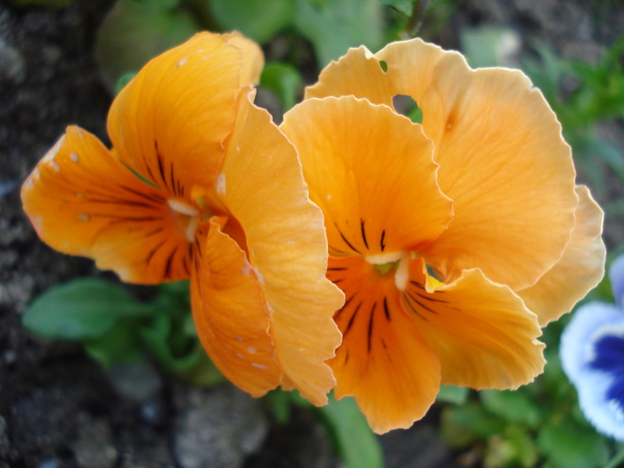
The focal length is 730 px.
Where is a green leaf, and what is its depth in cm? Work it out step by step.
Position in the image: (81, 309)
Edge pixels: (23, 318), (150, 306)
Size in the image = sqrt((150 - 23)^2 + (318 - 306)^2) = 128 px
Real size ≈ 2.7 cm
Distance = focal length * real size / size in the image = 730 * 2.7 / 128 = 15.4 cm
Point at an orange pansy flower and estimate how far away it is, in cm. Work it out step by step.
Position in the image: (441, 224)
Edge pixels: (414, 39), (465, 384)
Size in the image = sqrt((465 - 414)^2 + (384 - 39)^2) = 349 px
Real size ≈ 4.8 cm
Distance = focal length * real size / size in the image = 730 * 4.8 / 349 = 10.0 cm
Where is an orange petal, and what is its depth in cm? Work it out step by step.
Position in the image: (283, 248)
Edge pixels: (242, 95), (323, 403)
Size in the image = sqrt((323 - 242)^2 + (403 - 95)^2) = 318 px
Real size ≈ 4.0 cm
Distance = focal length * real size / size in the image = 730 * 4.0 / 318 = 9.2 cm
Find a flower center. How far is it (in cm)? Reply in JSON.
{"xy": [392, 264], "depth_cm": 11.2}
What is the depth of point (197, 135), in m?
0.098
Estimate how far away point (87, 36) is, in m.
0.176
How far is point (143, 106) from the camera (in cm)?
10.3
